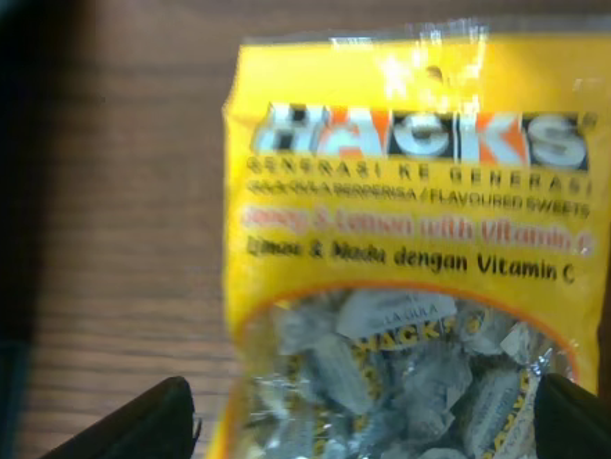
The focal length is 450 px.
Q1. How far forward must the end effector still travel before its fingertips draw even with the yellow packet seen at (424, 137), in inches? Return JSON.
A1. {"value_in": 2}

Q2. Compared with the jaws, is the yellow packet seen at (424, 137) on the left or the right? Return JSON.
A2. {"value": "right"}

